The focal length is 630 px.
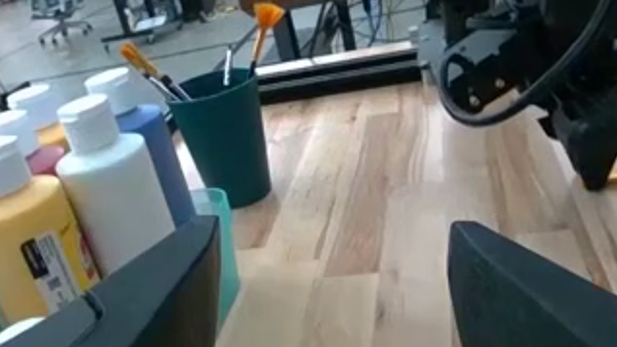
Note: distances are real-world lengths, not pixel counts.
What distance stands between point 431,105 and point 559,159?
15.7 cm

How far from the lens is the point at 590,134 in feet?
1.11

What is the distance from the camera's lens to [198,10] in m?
4.23

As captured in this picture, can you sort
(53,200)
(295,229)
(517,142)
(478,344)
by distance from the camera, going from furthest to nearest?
(517,142), (295,229), (53,200), (478,344)

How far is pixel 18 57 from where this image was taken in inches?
155.21

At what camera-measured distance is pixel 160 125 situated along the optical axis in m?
0.35

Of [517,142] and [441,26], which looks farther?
[441,26]

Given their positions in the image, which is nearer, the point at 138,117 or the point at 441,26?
the point at 138,117

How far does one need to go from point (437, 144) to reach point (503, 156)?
0.185 ft

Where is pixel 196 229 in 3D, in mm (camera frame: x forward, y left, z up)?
(99, 18, -9)

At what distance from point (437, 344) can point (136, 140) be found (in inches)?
7.10

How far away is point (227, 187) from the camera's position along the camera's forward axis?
0.49 meters

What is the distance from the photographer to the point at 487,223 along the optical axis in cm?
39.2

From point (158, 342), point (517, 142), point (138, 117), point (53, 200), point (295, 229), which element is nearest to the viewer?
point (158, 342)

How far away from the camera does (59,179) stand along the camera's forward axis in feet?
0.98

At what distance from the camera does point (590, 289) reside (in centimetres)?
7.9

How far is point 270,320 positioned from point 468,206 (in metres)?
0.15

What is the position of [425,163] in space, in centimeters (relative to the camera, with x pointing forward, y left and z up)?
(47.8, -8.8, 0.8)

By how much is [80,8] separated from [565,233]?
441.3 cm

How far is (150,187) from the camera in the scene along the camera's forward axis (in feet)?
1.04

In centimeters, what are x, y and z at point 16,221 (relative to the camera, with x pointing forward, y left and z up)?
(26.8, 12.7, -2.1)

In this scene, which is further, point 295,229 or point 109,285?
point 295,229

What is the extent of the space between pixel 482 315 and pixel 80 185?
0.24 meters
